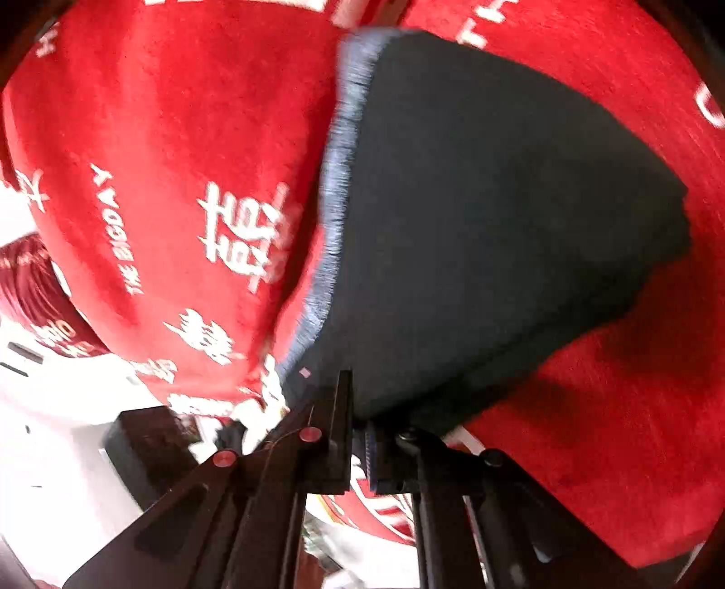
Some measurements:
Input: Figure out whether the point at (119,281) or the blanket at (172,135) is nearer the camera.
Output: the blanket at (172,135)
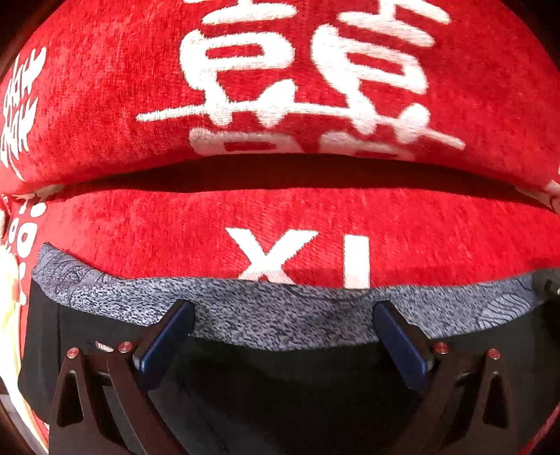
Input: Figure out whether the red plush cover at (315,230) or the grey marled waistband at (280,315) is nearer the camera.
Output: the grey marled waistband
